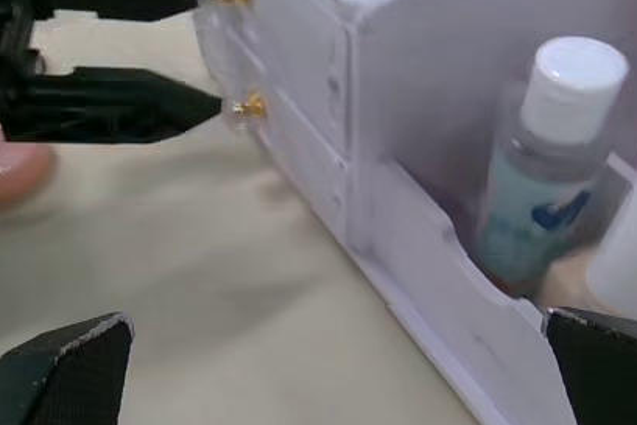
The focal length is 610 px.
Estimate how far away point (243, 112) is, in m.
0.274
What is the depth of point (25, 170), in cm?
29.5
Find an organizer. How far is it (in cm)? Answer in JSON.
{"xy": [380, 27], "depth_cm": 16.8}
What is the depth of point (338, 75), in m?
0.179
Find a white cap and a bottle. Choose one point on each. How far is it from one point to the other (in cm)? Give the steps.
White cap: at (581, 73), depth: about 14.9 cm
Bottle: at (550, 151), depth: about 16.4 cm
Gap in the image plane: about 1.6 cm
Depth gap = 16.4 - 14.9 = 1.5 cm
Total distance = sqrt(gap in the image plane^2 + depth gap^2) = sqrt(1.6^2 + 1.5^2) = 2.2 cm
